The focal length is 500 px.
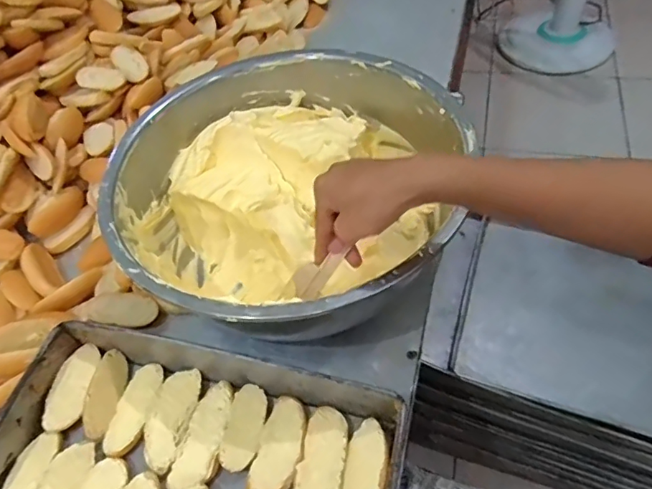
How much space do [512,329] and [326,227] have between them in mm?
474

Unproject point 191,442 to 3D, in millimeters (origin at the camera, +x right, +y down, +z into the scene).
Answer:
(-128, 189, 474)

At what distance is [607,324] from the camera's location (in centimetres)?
75.5

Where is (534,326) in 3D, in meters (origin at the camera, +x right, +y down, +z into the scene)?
(0.316, 0.125, 0.787)

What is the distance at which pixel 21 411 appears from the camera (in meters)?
0.47

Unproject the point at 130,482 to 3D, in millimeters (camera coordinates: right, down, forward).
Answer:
(-178, 216, 447)

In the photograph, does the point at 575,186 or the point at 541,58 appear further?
the point at 541,58

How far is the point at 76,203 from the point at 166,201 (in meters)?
0.14

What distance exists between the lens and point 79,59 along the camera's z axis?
76.6 centimetres

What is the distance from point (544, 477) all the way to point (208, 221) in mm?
699

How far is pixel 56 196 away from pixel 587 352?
2.572 feet

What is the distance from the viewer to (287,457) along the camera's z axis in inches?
17.83

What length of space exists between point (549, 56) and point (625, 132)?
35.5 cm

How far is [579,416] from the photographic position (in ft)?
2.16

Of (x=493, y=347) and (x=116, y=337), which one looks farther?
(x=493, y=347)

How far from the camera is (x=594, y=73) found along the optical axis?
5.611ft

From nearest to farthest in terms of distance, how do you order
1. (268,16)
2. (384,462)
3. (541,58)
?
1. (384,462)
2. (268,16)
3. (541,58)

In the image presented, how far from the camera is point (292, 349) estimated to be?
54.6 centimetres

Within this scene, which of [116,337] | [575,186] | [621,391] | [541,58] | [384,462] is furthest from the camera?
[541,58]

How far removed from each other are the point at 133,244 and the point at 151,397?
0.16 metres

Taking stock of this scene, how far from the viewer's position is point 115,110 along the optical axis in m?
0.74

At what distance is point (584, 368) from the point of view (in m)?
0.76

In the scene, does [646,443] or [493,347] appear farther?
[493,347]
